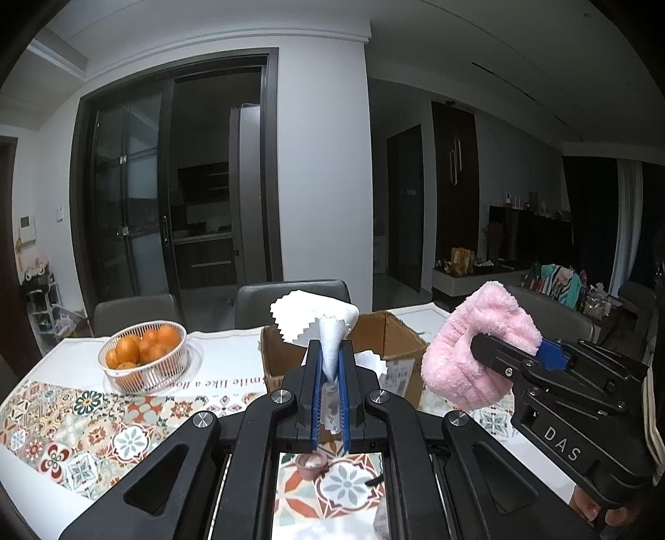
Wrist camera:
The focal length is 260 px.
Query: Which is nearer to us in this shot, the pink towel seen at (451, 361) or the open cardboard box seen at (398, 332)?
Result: the pink towel
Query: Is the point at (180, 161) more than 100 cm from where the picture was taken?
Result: yes
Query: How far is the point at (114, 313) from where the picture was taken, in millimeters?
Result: approx. 633 mm
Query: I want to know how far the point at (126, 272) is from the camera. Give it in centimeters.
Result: approx. 137.2 cm
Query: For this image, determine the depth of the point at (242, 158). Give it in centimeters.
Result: approx. 146.4 cm
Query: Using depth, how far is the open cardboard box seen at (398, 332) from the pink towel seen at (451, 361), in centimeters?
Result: approx. 27.8 cm
